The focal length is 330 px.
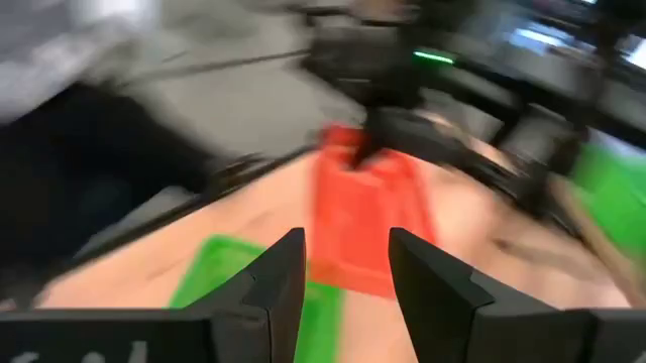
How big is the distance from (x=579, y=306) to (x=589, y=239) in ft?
0.581

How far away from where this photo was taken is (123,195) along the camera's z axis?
0.784m

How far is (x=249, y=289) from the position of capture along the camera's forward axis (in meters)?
0.064

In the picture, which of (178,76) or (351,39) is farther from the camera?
(178,76)

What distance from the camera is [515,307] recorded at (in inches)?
2.27

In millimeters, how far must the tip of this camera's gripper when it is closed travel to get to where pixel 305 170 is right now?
453

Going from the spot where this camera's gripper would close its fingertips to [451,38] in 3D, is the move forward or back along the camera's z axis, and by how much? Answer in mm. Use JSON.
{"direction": "forward", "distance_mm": 152}

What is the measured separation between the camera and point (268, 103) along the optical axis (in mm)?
1957

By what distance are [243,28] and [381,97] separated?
114.57 inches

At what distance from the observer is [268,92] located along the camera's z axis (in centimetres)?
206.4

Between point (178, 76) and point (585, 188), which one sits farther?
point (178, 76)

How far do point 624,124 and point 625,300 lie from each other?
19.40 inches

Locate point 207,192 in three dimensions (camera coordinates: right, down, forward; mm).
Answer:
(-157, 11, 454)

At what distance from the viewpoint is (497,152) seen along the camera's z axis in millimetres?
785

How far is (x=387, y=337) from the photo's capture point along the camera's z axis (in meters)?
0.370

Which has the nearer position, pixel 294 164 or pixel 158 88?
pixel 294 164

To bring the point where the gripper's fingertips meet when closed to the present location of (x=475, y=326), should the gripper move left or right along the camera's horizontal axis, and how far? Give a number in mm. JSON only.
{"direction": "right", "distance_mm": 17}

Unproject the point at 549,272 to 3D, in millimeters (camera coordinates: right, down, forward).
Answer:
(369, 142, 520)

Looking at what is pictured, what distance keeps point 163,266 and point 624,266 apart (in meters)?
0.490

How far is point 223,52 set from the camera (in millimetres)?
2440

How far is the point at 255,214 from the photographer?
18.05 inches

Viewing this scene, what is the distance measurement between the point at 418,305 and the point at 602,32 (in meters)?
0.493

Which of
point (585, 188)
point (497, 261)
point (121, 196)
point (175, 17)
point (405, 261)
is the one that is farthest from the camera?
point (175, 17)

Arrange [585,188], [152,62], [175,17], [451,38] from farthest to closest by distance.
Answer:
[175,17], [152,62], [585,188], [451,38]

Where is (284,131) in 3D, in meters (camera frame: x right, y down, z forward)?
(-0.194, -0.284, 1.772)

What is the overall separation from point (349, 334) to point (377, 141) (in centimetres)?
21.4

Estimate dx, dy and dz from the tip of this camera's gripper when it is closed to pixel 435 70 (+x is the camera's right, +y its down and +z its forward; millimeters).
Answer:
(85, -113, 160)
